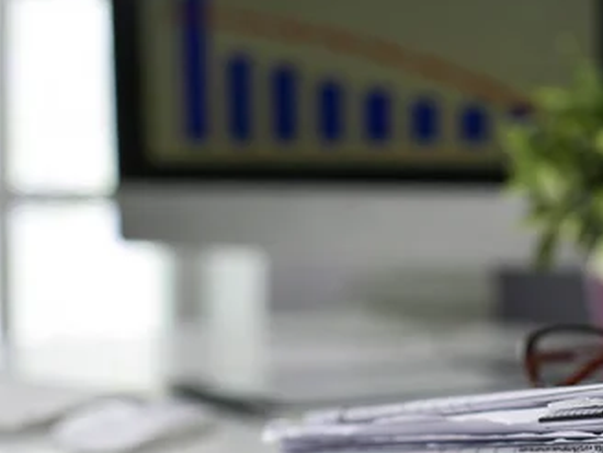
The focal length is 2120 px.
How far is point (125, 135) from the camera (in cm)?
162.2
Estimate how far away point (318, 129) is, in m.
1.517
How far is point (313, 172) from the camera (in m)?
1.530
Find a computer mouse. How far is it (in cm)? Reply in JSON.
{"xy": [127, 426], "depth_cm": 127.0}
